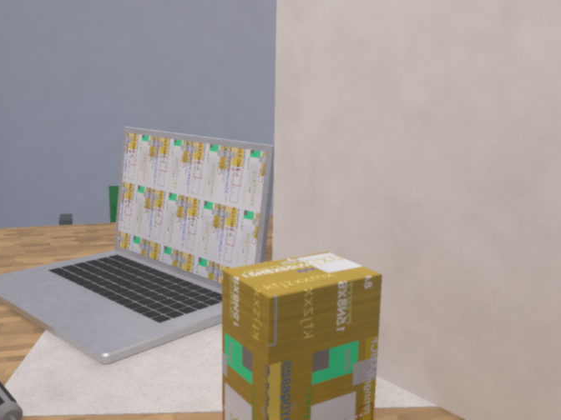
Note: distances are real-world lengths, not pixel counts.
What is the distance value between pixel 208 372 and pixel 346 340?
23.5 cm

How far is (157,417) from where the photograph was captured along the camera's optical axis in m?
0.528

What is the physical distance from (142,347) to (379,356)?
246mm

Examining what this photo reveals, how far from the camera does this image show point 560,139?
0.438 meters

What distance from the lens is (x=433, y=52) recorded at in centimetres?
51.0

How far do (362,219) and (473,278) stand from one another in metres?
0.128

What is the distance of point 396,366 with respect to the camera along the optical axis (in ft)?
1.917

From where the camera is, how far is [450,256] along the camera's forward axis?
0.522 m

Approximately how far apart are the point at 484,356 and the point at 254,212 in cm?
34.5

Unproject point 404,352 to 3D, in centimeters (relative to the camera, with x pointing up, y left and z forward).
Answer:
(-13.4, -11.6, 57.5)

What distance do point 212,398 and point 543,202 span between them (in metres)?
0.330

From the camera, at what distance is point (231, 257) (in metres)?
0.791

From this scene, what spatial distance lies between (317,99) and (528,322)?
292 millimetres

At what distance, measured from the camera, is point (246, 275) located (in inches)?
16.26

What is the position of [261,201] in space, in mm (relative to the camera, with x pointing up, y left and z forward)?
(11, 23, 754)

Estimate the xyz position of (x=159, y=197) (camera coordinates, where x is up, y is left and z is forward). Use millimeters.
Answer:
(19, 176, 893)

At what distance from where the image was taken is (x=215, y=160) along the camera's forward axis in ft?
2.657

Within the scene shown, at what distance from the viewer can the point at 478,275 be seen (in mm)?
503
